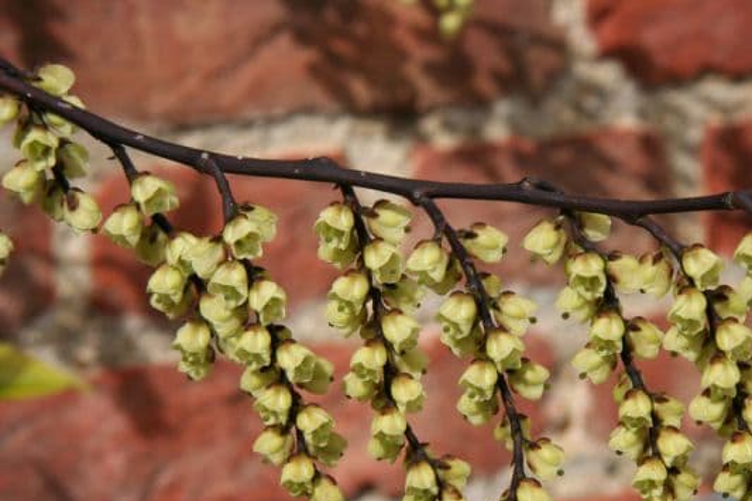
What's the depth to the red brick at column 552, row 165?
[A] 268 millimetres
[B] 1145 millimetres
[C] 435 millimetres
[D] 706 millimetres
[D] 706 millimetres
